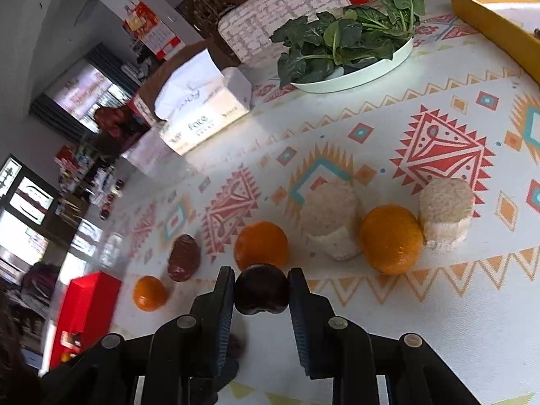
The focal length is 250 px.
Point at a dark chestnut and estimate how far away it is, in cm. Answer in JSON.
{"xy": [262, 288], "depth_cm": 10.4}
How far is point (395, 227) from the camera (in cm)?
9.4
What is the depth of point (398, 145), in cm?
14.9
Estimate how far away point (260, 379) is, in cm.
12.2
